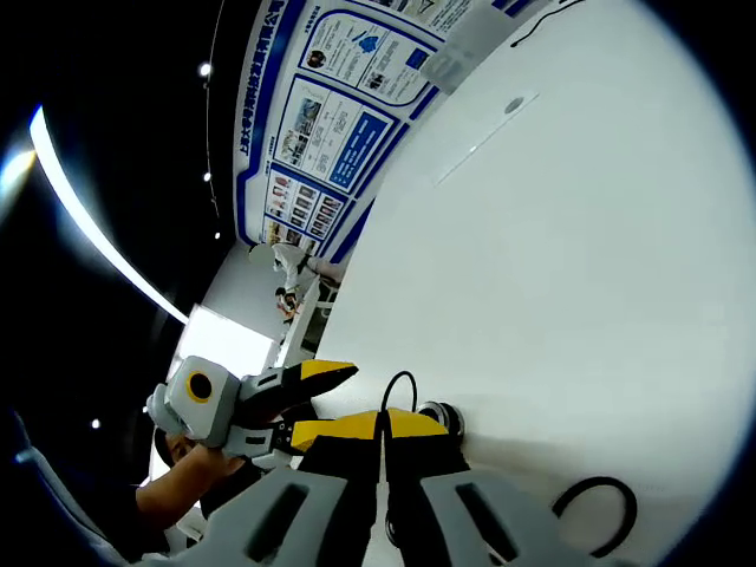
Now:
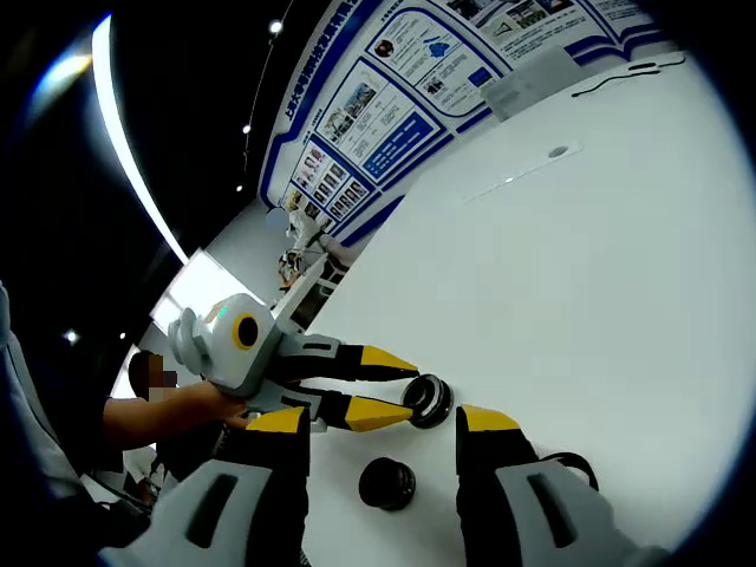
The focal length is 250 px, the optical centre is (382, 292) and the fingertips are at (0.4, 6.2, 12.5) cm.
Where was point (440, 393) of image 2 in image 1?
[442, 418]
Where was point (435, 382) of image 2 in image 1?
[435, 407]
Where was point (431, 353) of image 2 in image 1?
[429, 367]
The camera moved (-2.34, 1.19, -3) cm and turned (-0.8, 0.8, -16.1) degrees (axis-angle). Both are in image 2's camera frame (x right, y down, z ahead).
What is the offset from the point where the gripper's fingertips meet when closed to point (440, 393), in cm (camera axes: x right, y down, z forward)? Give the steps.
In image 1: (442, 418)
Lens distortion: too large to triangulate
Depth by eye ≈ 16.7 cm
Right of the camera ≈ 4.1 cm
Down from the camera ≈ 7.3 cm
From the fingertips = (right, down, depth) - fingertips = (4.1, 7.3, 16.7) - (0.4, 6.2, 12.5) = (3.7, 1.1, 4.2) cm
Would the fingertips close on that exact spot? no
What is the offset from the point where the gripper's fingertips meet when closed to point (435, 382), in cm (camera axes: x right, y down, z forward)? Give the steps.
In image 1: (435, 407)
Lens distortion: too large to triangulate
Depth by eye ≈ 17.7 cm
Right of the camera ≈ 4.0 cm
Down from the camera ≈ 6.7 cm
From the fingertips = (right, down, depth) - fingertips = (4.0, 6.7, 17.7) - (0.4, 6.2, 12.5) = (3.6, 0.5, 5.2) cm
Would the fingertips close on that exact spot? no
